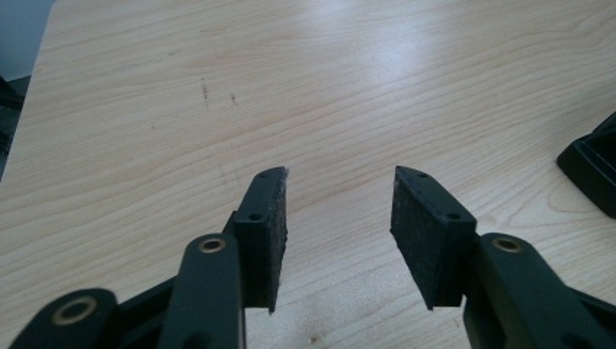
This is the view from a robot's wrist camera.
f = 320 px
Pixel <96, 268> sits 6.8 inches from the camera.
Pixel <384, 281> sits 6.1 inches from the camera.
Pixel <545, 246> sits 6.3 inches from the camera.
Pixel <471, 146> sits 7.9 inches from the camera.
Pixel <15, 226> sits 7.6 inches from the camera.
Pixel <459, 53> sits 10.2 inches from the camera.
